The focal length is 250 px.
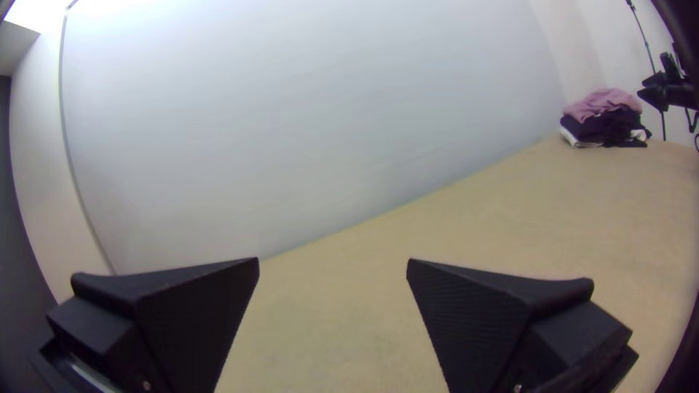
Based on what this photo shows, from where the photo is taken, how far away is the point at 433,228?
15.83 inches

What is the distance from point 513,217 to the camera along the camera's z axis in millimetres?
322

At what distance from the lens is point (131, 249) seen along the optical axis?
52.8 centimetres

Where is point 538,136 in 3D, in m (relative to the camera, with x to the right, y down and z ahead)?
(0.778, -0.245, 0.684)

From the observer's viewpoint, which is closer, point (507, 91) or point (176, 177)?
point (176, 177)

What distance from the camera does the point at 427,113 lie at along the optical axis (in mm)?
592

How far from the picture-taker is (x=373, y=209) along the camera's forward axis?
0.61 metres

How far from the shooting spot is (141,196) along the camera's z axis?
507mm

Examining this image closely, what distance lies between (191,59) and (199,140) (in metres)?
0.21

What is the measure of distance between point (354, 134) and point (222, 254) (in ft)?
1.42

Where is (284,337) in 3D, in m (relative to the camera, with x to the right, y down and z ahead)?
(-0.059, 0.170, 0.277)

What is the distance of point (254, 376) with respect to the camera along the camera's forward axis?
0.22 meters

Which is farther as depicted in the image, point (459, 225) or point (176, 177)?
point (176, 177)

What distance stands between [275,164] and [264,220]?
13.3 cm

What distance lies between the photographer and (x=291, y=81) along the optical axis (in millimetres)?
517

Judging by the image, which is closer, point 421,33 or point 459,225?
point 459,225

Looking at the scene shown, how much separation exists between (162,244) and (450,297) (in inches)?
26.55

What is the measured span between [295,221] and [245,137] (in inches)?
8.88

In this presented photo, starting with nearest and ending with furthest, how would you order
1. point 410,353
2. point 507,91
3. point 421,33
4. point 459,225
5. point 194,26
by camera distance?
point 410,353, point 459,225, point 194,26, point 421,33, point 507,91

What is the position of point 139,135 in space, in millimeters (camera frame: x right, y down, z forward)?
(-478, -164, 475)

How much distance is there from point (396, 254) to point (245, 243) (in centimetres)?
36.7

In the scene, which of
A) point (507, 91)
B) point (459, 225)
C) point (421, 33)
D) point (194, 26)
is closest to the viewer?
point (459, 225)

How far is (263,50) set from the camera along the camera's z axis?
1.599 feet
